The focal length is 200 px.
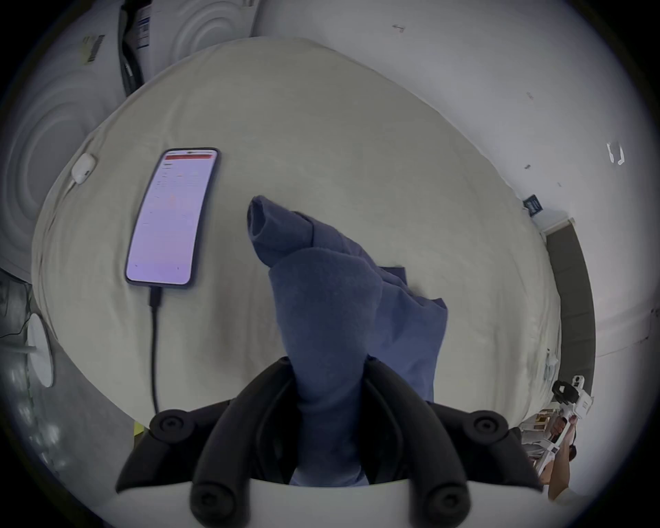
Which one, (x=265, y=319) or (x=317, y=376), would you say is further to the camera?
(x=265, y=319)

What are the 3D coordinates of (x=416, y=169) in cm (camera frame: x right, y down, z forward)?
(14.7, -16.2, 28.6)

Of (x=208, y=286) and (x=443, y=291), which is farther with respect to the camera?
(x=443, y=291)

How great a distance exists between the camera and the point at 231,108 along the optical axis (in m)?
0.202

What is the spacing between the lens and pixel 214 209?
0.565 ft

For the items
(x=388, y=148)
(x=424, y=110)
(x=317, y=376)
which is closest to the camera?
(x=317, y=376)

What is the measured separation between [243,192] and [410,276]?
0.215 m

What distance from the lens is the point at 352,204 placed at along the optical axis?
22.4 cm

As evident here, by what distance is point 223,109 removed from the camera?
7.79 inches

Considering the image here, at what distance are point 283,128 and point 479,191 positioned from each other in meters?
0.449

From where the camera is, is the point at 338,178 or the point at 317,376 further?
the point at 338,178

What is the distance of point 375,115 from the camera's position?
29.5 cm

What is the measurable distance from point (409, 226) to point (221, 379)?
27.9 cm

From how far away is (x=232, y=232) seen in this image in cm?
17.5

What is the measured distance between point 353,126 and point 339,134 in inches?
1.64

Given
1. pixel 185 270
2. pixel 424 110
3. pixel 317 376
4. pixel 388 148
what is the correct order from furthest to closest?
pixel 424 110 > pixel 388 148 > pixel 185 270 > pixel 317 376

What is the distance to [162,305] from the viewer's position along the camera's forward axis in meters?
0.138

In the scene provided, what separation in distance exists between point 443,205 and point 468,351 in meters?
0.244

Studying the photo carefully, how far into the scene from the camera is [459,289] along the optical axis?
10.03 inches

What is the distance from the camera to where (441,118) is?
0.450 m

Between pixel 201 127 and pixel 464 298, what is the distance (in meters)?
0.456

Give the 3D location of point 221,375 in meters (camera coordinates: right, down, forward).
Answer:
(-0.100, 0.103, 0.143)

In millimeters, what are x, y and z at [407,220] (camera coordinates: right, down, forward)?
(104, -61, 247)
